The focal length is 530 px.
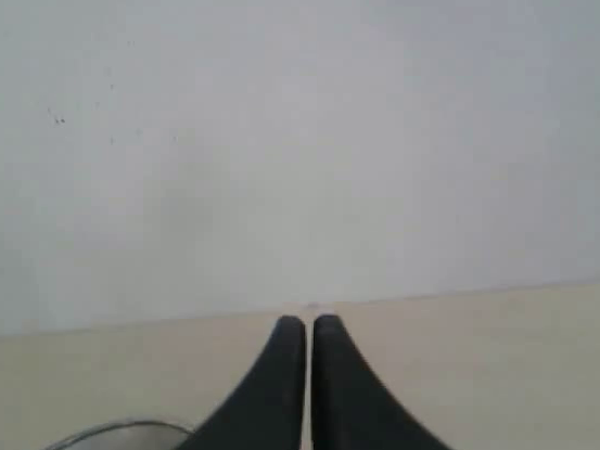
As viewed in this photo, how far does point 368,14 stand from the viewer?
57.3 centimetres

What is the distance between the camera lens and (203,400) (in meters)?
0.623

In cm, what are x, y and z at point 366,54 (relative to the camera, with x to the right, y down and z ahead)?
(7.4, -19.0, 59.0)

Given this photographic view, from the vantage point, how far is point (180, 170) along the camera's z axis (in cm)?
70.3

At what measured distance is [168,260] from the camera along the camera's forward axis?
0.766 meters

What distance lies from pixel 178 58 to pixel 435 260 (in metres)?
0.402

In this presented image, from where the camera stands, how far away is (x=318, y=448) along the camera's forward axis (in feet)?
0.312

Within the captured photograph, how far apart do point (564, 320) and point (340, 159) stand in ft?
1.017

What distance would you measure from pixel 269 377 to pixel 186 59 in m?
0.608

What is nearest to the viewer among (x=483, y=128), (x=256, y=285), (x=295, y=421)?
(x=295, y=421)

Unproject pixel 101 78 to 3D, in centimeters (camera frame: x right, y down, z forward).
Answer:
(-24.8, -18.4, 67.6)

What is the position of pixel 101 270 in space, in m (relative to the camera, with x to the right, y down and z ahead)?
(-0.291, 0.067, 0.801)

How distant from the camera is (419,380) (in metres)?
0.556

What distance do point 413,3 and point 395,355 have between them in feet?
1.260

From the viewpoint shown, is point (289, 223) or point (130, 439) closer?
point (130, 439)

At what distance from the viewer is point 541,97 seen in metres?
0.567

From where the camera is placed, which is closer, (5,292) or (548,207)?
(548,207)

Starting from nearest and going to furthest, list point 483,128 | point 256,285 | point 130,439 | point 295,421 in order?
1. point 295,421
2. point 130,439
3. point 483,128
4. point 256,285

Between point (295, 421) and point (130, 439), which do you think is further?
point (130, 439)

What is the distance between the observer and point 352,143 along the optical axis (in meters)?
0.636

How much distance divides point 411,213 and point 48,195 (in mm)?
505

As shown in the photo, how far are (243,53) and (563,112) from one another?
36.2 cm

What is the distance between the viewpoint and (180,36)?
2.069 feet
